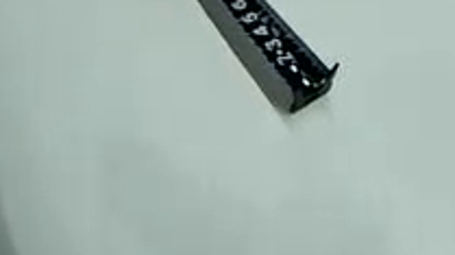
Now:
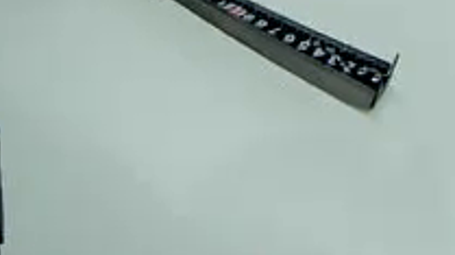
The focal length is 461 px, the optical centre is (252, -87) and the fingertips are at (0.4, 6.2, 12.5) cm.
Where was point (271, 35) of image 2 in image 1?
out of view
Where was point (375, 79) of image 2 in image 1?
[307, 82]
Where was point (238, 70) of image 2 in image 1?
[184, 31]
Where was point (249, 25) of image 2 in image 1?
out of view
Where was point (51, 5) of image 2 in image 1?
out of view
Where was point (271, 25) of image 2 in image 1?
out of view
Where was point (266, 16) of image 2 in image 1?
out of view
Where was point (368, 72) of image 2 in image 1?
[303, 71]
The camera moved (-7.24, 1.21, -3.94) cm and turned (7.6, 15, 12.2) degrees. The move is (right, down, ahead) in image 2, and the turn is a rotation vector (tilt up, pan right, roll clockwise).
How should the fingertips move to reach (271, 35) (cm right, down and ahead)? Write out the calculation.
Match in image 1: out of view, so can't triangulate
Estimated depth ≈ 25.3 cm
Right of the camera ≈ 1.1 cm
Down from the camera ≈ 6.9 cm
From the fingertips = (right, down, depth) − fingertips = (1.1, 6.9, 25.3) − (0.4, 6.2, 12.5) = (0.7, 0.7, 12.8) cm
Would the fingertips close on that exact spot? no
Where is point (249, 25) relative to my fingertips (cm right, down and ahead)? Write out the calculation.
Match in image 1: out of view, so can't triangulate
Estimated depth ≈ 26.1 cm
Right of the camera = (x − centre x) × depth / focal length = (249 − 252) × 26.1 / 461 = -0.2 cm
Down from the camera = (y − centre y) × depth / focal length = (25 − (-87)) × 26.1 / 461 = 6.3 cm
From the fingertips = (right, down, depth) − fingertips = (-0.2, 6.3, 26.1) − (0.4, 6.2, 12.5) = (-0.6, 0.1, 13.6) cm
Would the fingertips close on that exact spot? no
